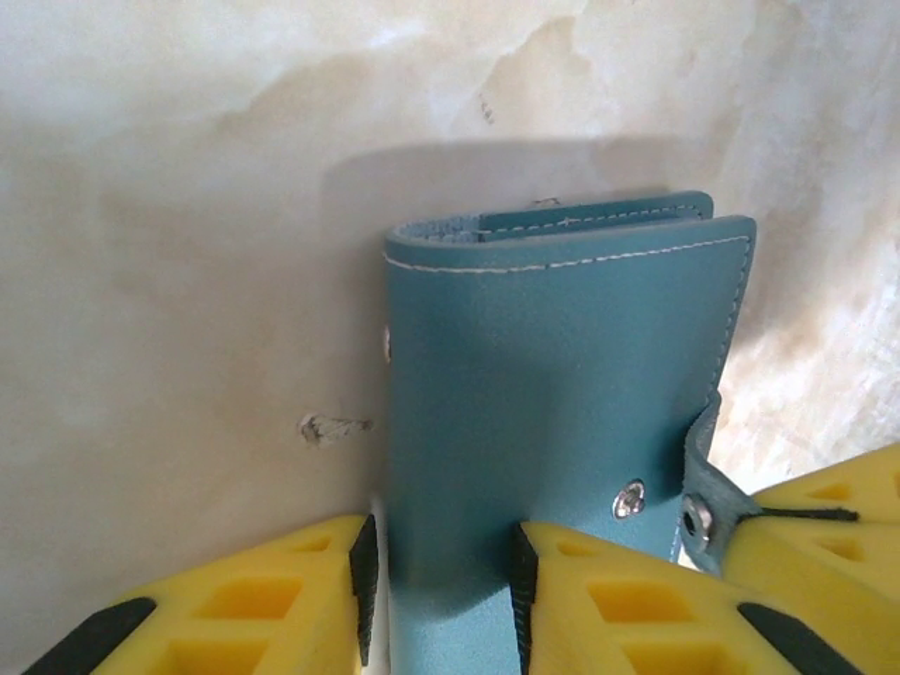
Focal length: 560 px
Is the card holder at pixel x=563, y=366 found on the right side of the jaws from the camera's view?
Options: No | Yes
Yes
